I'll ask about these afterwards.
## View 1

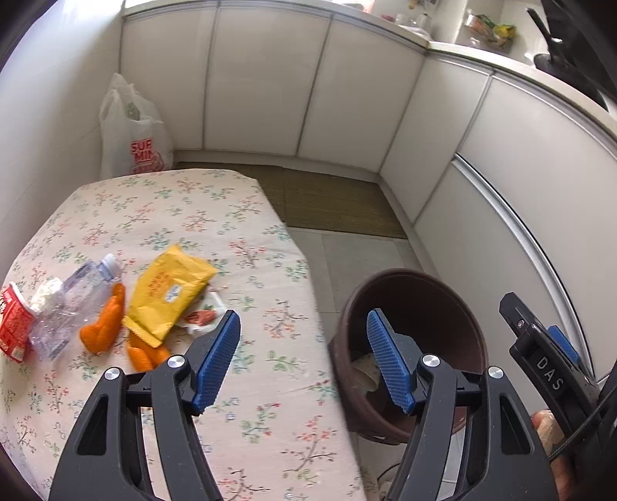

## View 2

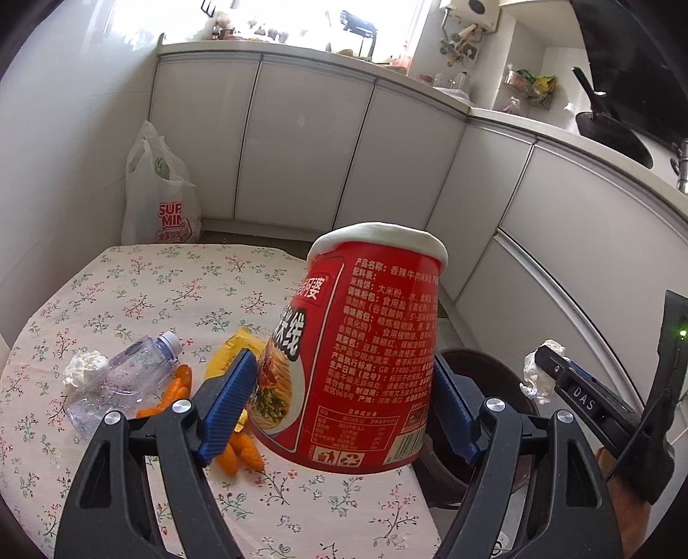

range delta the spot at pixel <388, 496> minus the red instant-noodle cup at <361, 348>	14.2 cm
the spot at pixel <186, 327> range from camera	33.9 cm
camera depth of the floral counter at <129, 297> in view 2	34.0 cm
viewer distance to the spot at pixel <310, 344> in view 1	27.6 cm
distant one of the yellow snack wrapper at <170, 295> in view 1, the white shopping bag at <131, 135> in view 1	the white shopping bag
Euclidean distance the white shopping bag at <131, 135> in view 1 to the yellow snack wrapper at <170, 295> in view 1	72.1 cm
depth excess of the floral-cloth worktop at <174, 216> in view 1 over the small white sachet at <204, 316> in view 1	11.4 cm
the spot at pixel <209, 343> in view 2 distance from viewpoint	33.1 cm
